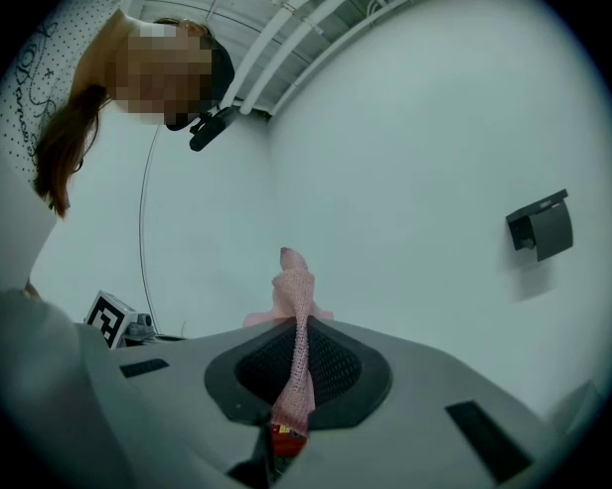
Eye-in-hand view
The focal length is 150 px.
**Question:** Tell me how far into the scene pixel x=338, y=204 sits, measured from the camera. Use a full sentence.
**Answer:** From the viewpoint of this photo, pixel x=338, y=204 is 66.8 cm away.

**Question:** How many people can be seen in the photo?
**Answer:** There is one person in view.

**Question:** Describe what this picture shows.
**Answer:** A pink cloth hangs in front of a grey surface with a dark mesh panel, while a person with a ponytail and a dark cap leans in at the upper left of a white-walled room.

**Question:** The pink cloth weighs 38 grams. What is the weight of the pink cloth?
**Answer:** 38 grams

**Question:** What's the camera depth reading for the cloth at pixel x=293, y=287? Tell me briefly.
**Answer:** The depth at the cloth at pixel x=293, y=287 is 11.9 cm.

